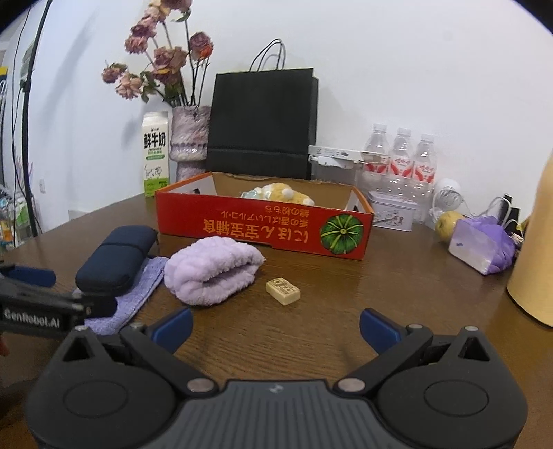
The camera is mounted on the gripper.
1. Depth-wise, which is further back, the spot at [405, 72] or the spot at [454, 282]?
I think the spot at [405, 72].
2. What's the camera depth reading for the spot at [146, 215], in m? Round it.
Estimated at 0.48m.
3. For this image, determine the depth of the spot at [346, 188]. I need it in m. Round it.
0.53m from the camera.
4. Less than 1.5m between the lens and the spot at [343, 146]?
yes
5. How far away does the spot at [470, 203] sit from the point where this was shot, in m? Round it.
I'd say 0.54m.
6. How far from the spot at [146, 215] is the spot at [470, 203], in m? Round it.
Straight line: 0.79m.
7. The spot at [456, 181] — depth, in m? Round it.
0.53m, roughly.
